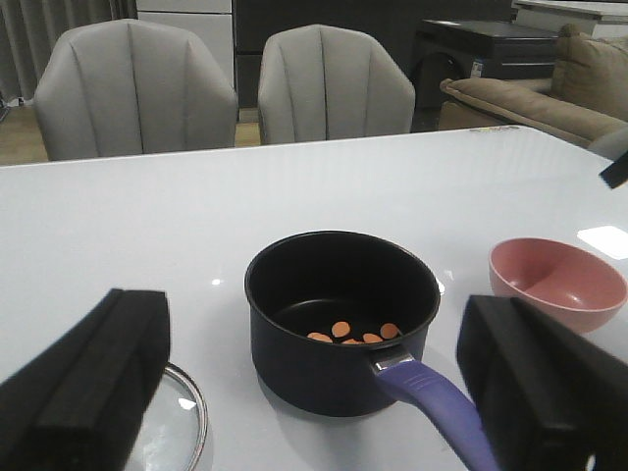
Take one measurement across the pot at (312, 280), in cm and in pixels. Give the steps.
Physical size ≈ 15.0 cm
Edges: (355, 415), (413, 255)
Size in the image = √((413 - 355)² + (415 - 255)²) = 170 px
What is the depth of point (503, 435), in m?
0.084
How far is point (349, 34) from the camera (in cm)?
143.7
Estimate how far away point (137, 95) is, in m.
1.297
